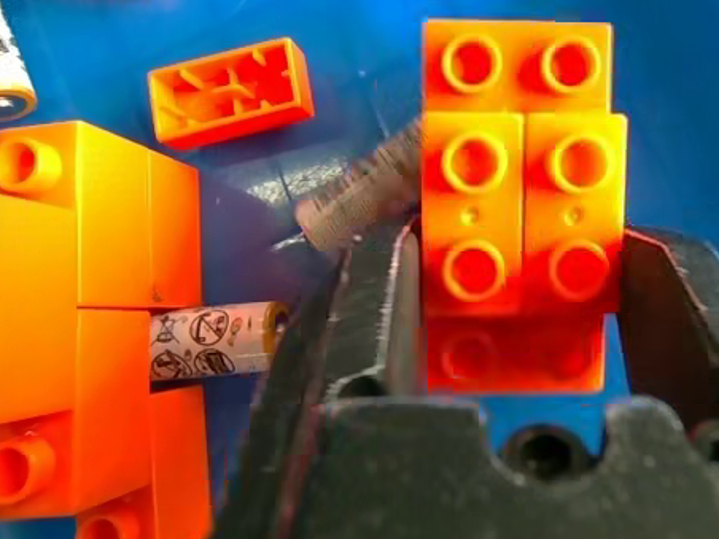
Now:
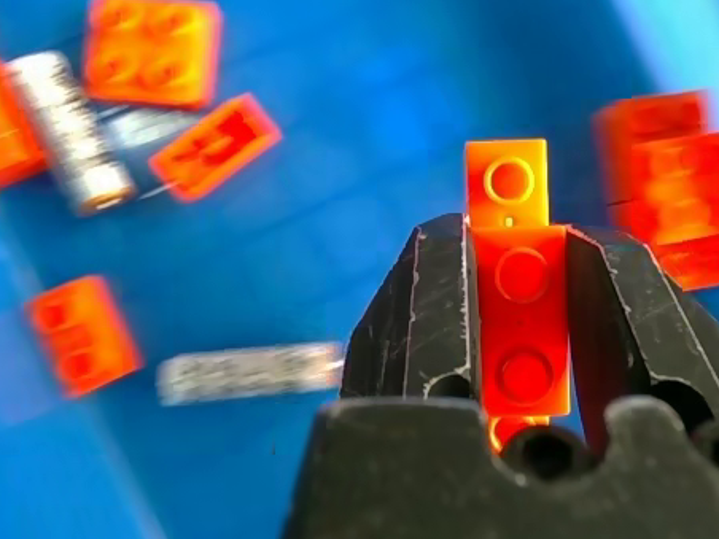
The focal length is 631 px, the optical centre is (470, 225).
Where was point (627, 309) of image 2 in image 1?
on the gripper
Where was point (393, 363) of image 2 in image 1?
on the gripper
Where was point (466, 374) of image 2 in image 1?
on the gripper
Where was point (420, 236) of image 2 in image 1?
on the gripper
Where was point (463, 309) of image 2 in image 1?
on the gripper
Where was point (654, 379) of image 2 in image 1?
on the gripper
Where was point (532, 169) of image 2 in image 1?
moved
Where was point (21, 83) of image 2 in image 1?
out of view
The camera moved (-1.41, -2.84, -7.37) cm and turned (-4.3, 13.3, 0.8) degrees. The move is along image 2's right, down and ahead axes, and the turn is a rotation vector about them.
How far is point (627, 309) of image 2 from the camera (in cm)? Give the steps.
Same point in image 1: it moves with the camera, so can't triangulate
Depth by eye ≈ 7.6 cm
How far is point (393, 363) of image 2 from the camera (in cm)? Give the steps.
Same point in image 1: it moves with the camera, so can't triangulate
Depth by eye ≈ 6.9 cm
